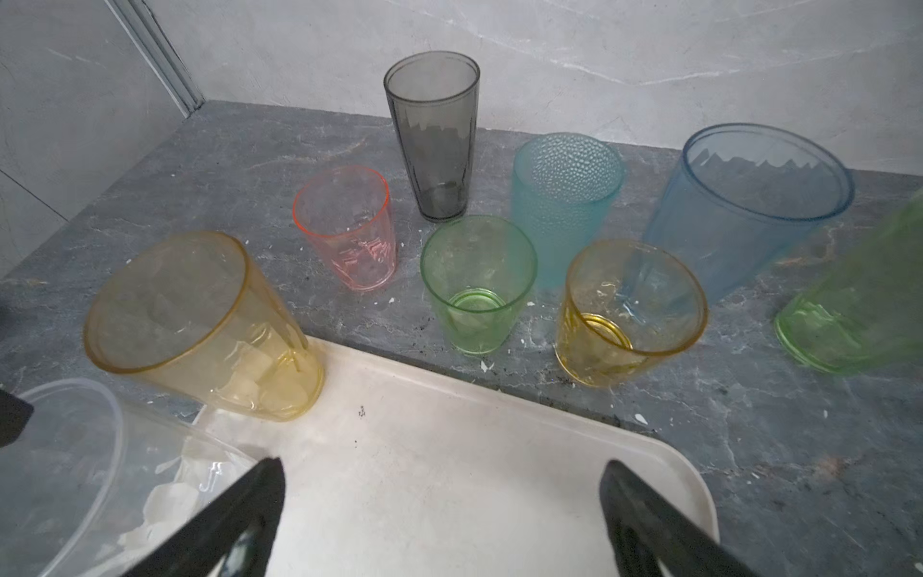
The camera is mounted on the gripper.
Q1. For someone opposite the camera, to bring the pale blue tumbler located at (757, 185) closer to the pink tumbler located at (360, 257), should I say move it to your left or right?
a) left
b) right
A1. b

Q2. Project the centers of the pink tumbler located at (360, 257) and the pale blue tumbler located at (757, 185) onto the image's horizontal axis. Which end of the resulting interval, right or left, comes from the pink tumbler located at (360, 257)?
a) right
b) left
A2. b

